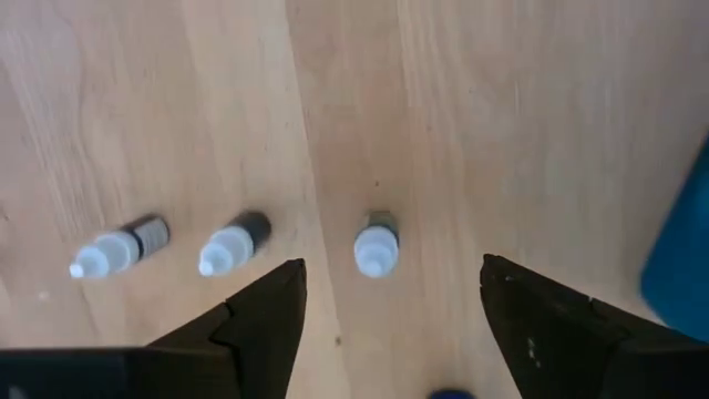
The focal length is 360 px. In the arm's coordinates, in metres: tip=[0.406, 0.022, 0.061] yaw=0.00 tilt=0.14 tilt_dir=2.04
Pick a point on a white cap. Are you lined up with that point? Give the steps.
White cap: pixel (374, 244)
Going straight down, the gripper lands at: (389, 237)
Gap right in the picture ≈ -0.005 m
Gap up in the picture ≈ -0.002 m
Picture right, in the arm's axes = (cos(yaw), sin(yaw)) = (cos(0.00), sin(0.00)) = (1.000, 0.000)
Picture up, in the arm's axes = (-sin(yaw), cos(yaw)) = (0.000, 1.000)
Move = gap right × picture right + gap up × picture up = -0.005 × (1.000, 0.000) + (-0.002) × (0.000, 1.000) = (-0.005, -0.002) m
New position = tip + move = (0.406, 0.022) + (-0.005, -0.002) = (0.401, 0.020) m
Distance to move = √((-0.005)² + (-0.002)²) = 0.005 m
Lined up (within 0.02 m)? 0.005 < 0.02, so yes
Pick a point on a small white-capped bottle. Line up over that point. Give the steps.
Small white-capped bottle: pixel (129, 244)
Going straight down, the gripper lands at: (389, 237)
Gap right in the picture ≈ -0.113 m
Gap up in the picture ≈ -0.008 m
Picture right, in the arm's axes = (cos(yaw), sin(yaw)) = (cos(0.00), sin(0.00)) = (1.000, 0.000)
Picture up, in the arm's axes = (-sin(yaw), cos(yaw)) = (0.000, 1.000)
Move = gap right × picture right + gap up × picture up = -0.113 × (1.000, 0.000) + (-0.008) × (0.000, 1.000) = (-0.113, -0.008) m
New position = tip + move = (0.406, 0.022) + (-0.113, -0.008) = (0.293, 0.014) m
Distance to move = √((-0.113)² + (-0.008)²) = 0.113 m
Already lined up (within 0.02 m)? 0.113 ≥ 0.02, so no
